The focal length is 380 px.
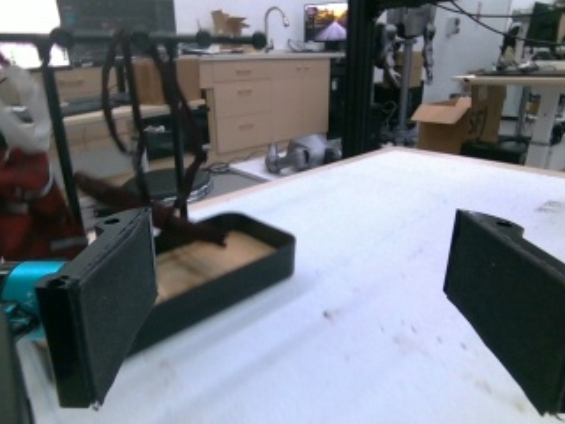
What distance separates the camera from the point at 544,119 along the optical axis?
183.9 centimetres

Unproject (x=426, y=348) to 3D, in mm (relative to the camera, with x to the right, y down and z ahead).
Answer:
(90, 86, 244)

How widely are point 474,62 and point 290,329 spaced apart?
224.27 inches

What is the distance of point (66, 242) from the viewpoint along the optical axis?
0.260 meters

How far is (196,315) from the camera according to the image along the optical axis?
26.2 centimetres

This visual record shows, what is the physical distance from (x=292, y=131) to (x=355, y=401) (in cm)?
344.1

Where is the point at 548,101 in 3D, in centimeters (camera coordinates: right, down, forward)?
(121.8, -50.8, 181.1)

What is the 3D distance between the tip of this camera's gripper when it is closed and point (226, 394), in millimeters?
139

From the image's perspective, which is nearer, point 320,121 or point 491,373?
point 491,373

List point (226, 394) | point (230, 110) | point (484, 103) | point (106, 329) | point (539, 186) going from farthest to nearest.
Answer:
point (230, 110) > point (484, 103) > point (539, 186) > point (226, 394) > point (106, 329)

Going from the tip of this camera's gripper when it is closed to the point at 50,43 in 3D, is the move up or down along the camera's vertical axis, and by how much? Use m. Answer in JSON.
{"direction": "up", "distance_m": 0.107}

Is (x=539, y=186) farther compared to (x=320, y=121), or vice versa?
(x=320, y=121)

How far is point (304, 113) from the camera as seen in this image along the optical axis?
141.11 inches

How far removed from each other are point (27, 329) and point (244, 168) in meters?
2.862

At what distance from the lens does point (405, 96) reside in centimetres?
357.7

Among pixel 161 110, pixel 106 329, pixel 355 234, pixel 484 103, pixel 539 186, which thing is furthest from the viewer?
pixel 484 103

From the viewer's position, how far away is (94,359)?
0.220ft

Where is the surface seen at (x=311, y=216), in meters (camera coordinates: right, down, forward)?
(0.033, 0.005, 0.444)

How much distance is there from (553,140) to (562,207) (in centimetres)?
193.1

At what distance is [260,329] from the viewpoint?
0.856 feet

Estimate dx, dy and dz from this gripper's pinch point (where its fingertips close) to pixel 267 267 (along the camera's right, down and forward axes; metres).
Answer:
(-0.016, 0.036, 0.183)

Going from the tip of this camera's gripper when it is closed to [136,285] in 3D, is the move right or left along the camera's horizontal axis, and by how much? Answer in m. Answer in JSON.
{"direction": "left", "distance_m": 0.037}

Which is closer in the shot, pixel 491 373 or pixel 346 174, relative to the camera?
pixel 491 373

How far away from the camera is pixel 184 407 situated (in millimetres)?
202

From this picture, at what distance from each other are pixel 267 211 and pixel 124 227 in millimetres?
375

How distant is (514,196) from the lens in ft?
1.634

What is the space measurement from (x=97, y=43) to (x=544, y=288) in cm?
28.2
